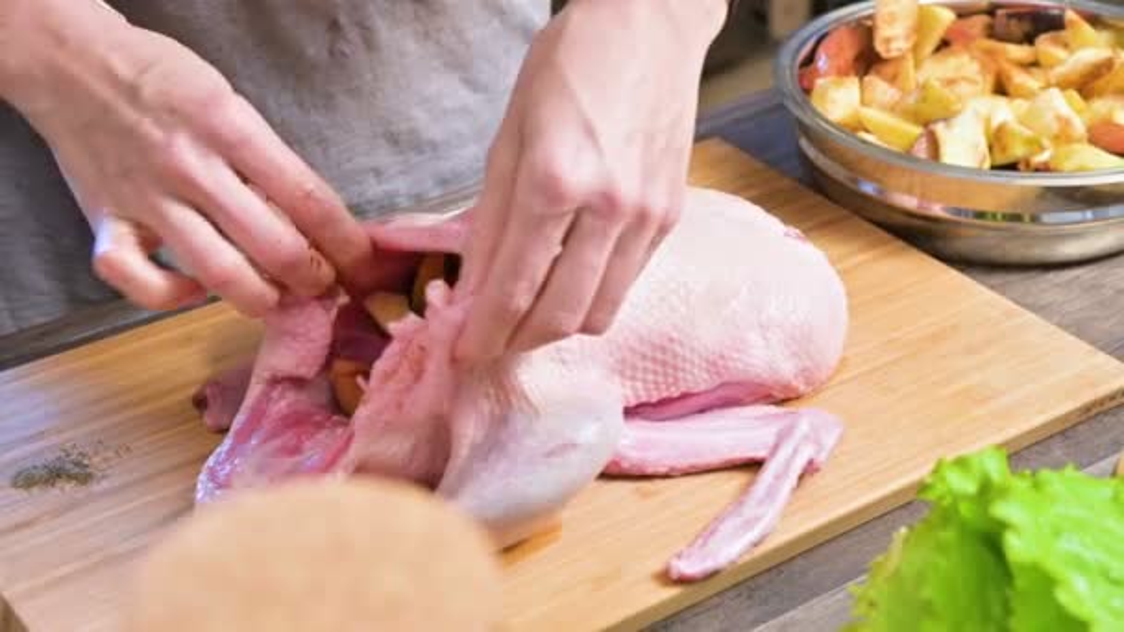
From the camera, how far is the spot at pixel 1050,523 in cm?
81.6cm
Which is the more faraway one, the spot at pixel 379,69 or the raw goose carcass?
The spot at pixel 379,69
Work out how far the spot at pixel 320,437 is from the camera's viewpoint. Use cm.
111.2cm
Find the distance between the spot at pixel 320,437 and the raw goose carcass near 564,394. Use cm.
14.6cm
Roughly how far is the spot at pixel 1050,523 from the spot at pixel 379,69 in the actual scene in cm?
66.9cm
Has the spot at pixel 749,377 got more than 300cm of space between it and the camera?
No
